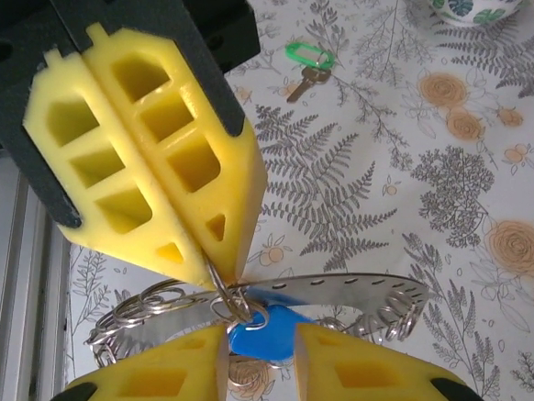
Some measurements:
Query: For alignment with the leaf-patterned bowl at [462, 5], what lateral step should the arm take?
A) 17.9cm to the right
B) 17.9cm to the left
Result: A) 17.9cm to the right
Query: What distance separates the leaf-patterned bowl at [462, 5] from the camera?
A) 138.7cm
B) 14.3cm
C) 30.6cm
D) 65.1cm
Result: C) 30.6cm
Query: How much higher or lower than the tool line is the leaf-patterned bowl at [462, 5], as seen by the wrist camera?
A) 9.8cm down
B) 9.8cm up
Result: B) 9.8cm up
